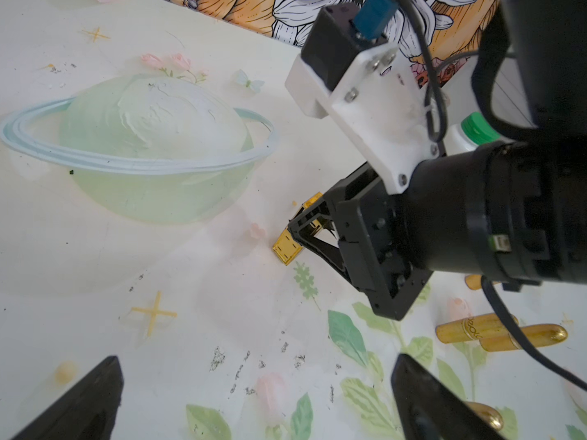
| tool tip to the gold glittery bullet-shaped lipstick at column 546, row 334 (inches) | 13 |
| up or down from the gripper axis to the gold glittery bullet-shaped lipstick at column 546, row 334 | down |
